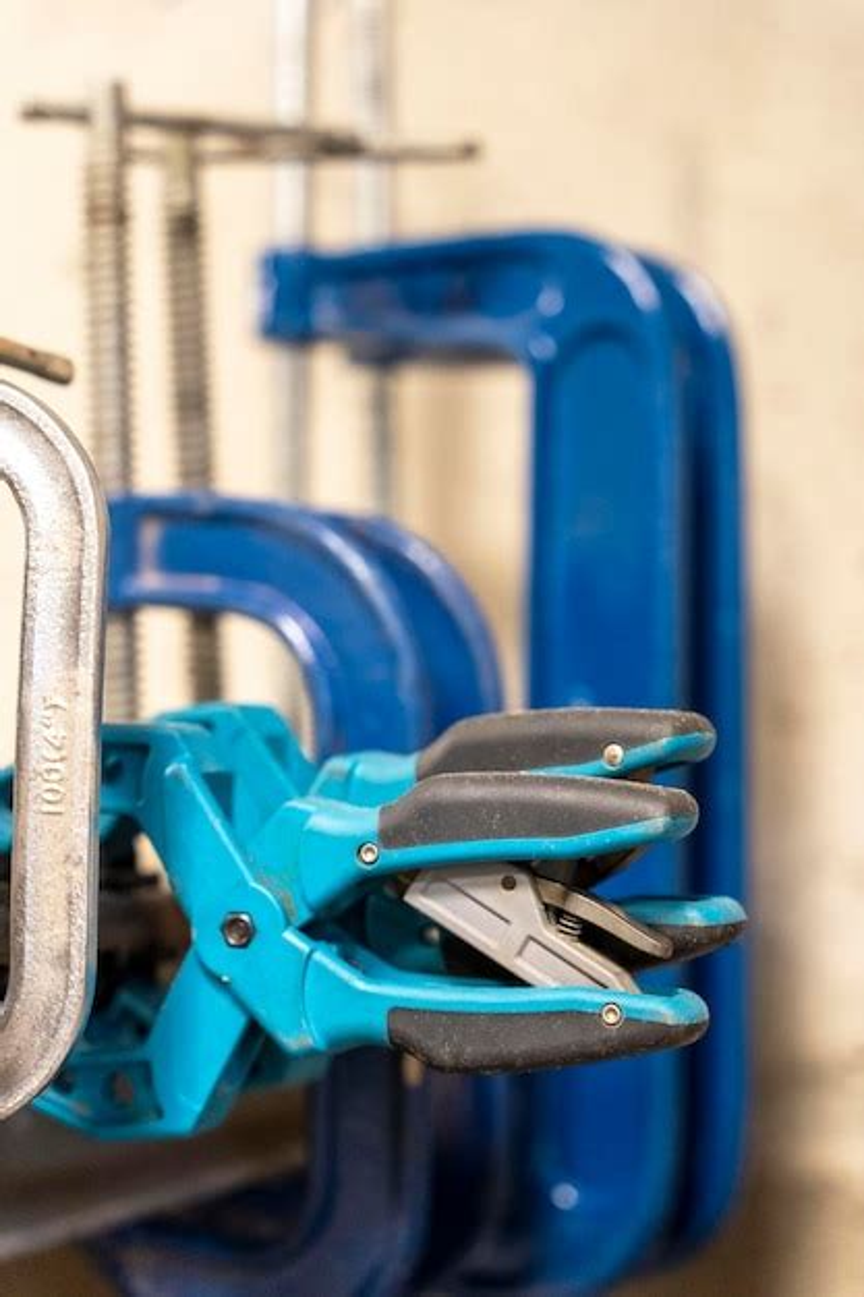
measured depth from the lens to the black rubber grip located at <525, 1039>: 0.792 metres
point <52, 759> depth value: 0.801 metres
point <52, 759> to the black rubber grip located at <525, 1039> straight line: 0.137 metres
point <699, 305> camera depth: 1.092 metres
